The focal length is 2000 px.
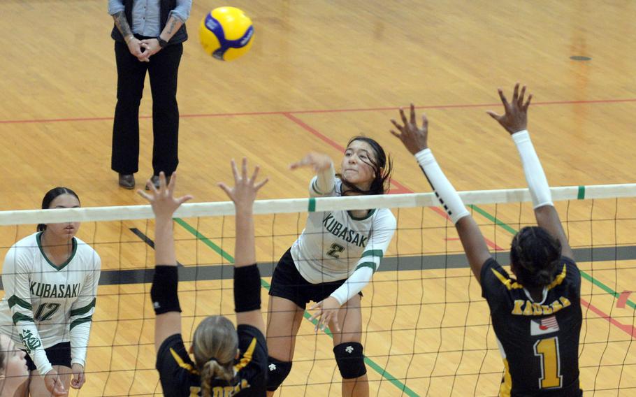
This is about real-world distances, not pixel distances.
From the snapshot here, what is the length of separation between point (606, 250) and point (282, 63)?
9624 millimetres

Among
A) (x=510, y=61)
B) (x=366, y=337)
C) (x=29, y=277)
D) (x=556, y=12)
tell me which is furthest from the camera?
(x=556, y=12)

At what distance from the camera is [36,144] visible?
19652 millimetres

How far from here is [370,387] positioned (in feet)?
41.0

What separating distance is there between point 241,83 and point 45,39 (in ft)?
11.8

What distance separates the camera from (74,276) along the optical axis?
405 inches

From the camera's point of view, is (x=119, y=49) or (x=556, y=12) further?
(x=556, y=12)

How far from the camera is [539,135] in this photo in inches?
836

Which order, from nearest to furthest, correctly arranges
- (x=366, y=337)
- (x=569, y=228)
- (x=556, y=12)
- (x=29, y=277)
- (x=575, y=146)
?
(x=29, y=277)
(x=366, y=337)
(x=569, y=228)
(x=575, y=146)
(x=556, y=12)

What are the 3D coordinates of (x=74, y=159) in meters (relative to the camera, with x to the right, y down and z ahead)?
(-2.34, -0.37, 19.17)

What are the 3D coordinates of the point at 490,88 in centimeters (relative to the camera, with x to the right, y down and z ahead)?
(207, -132, 2391)

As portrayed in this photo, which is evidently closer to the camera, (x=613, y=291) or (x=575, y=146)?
(x=613, y=291)

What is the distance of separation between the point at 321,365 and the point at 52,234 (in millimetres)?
3164

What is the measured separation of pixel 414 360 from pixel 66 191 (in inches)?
137

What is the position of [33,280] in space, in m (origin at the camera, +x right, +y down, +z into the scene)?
(-1.45, 0.42, 10.20)

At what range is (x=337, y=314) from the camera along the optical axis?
35.7 ft

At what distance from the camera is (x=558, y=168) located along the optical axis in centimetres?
1951

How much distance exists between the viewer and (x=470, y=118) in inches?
870

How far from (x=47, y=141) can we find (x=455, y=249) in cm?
532

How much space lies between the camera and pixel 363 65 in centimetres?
2540

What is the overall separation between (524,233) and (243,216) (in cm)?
110

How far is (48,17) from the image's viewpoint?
27925 mm

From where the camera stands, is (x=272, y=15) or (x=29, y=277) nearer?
(x=29, y=277)
